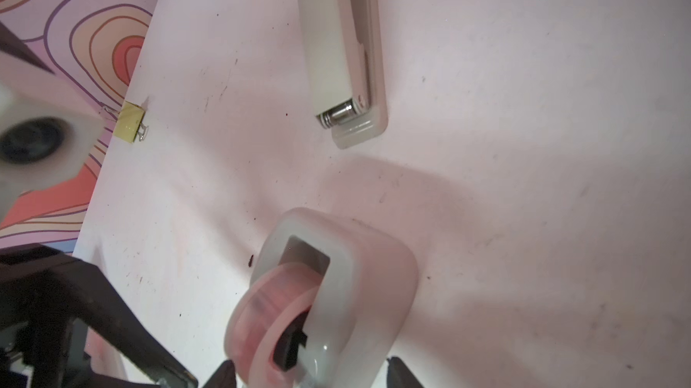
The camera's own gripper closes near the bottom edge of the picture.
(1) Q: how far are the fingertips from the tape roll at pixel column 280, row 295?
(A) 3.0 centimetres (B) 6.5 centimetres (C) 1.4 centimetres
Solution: (A) 3.0 centimetres
